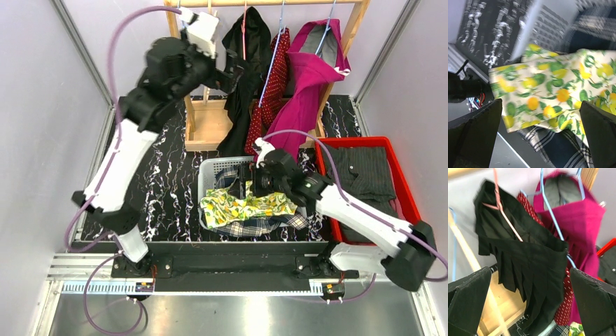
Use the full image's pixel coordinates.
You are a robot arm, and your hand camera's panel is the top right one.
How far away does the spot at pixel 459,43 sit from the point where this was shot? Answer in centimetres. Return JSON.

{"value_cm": 59}

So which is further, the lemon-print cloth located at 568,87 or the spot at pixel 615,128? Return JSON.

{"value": "lemon-print cloth located at 568,87"}

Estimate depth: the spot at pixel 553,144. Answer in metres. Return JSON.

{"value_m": 0.22}

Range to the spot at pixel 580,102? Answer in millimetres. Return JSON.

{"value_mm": 214}

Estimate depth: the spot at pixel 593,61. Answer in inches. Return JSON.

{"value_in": 7}

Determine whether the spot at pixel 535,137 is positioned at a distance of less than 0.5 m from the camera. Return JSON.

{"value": true}

